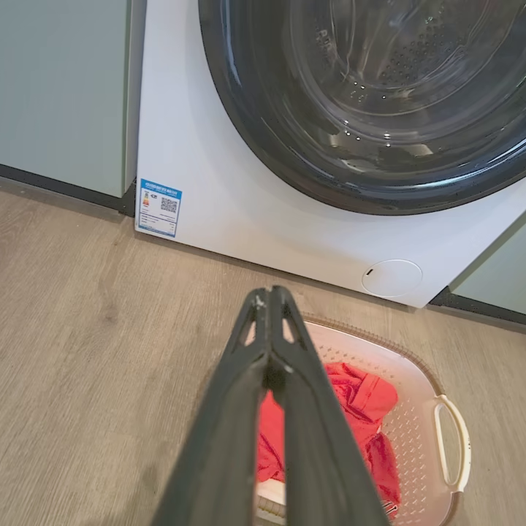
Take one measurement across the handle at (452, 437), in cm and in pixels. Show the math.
Real size ≈ 10.4 cm
Endpoints: (447, 397), (460, 491)
Apparent size = √((460 − 447)² + (491 − 397)²) = 95 px
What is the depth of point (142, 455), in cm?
44.4
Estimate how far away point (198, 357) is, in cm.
55.3
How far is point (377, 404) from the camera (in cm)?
49.5
